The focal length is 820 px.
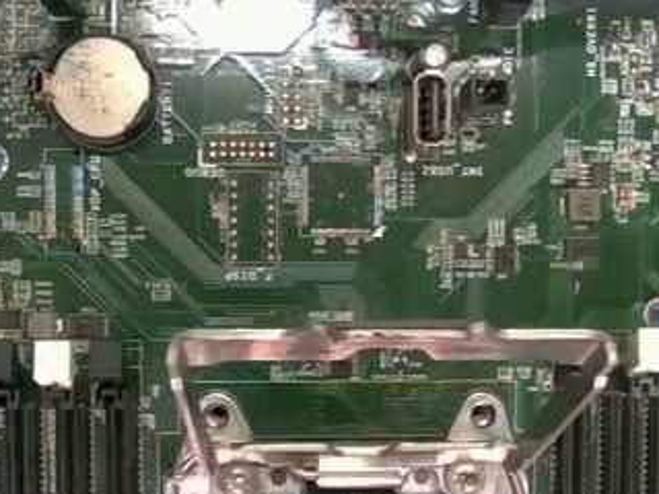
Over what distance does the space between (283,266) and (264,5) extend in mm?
55

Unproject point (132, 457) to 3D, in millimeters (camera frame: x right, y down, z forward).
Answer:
(-41, 44, 167)

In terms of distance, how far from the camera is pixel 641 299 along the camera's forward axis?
177mm

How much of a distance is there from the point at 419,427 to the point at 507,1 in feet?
0.293

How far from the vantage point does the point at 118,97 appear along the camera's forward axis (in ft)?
0.548

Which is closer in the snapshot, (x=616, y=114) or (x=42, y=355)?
(x=42, y=355)

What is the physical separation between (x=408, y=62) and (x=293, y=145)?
3.0 cm

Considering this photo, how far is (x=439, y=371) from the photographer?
0.173m

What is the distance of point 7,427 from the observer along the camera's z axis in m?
0.164

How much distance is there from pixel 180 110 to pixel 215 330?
0.056m

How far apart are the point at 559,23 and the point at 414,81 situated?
40 mm

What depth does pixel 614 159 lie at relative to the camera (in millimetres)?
179

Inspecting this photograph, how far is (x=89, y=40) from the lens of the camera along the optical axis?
16.8cm

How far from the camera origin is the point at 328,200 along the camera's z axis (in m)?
0.175

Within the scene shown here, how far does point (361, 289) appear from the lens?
0.174 metres

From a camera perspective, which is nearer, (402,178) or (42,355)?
(42,355)

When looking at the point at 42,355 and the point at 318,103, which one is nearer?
the point at 42,355

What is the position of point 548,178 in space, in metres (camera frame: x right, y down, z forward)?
(0.047, -0.015, 0.178)

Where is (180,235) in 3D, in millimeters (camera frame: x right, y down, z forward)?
(-31, -2, 172)

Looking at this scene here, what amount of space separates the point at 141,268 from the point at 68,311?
0.058 feet

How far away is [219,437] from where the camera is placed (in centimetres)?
16.6
